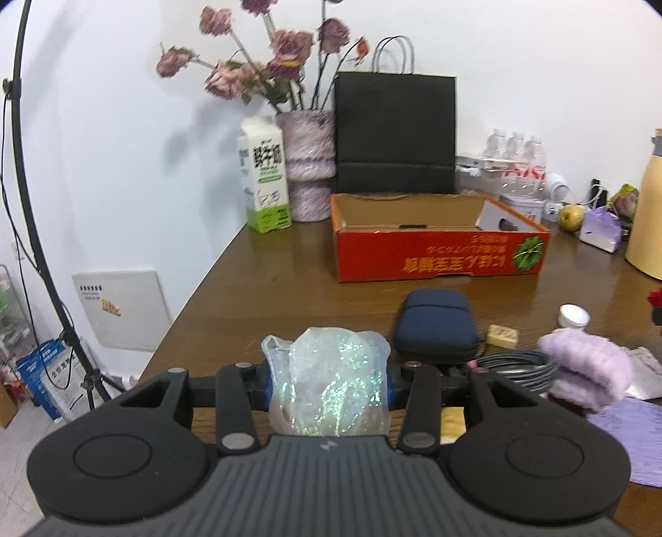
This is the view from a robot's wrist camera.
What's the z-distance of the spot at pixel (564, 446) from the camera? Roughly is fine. 5 cm
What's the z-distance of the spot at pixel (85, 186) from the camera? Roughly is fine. 71 cm
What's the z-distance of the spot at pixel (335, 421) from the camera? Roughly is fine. 11 cm
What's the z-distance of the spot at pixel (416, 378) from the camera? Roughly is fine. 10 cm
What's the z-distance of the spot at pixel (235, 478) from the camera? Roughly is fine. 5 cm
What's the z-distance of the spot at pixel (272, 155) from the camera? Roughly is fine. 56 cm
